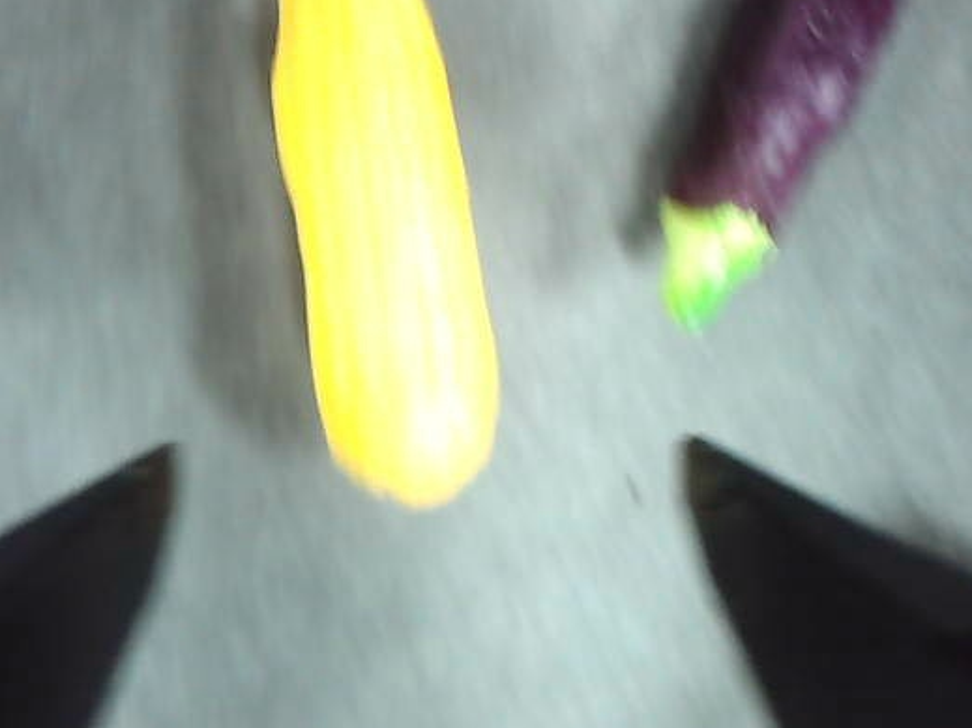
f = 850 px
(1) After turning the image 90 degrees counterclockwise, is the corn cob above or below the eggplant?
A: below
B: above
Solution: A: below
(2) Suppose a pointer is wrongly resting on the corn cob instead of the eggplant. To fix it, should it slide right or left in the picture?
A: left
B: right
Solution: B: right
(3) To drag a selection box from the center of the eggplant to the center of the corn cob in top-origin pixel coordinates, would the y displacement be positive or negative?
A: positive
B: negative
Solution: A: positive
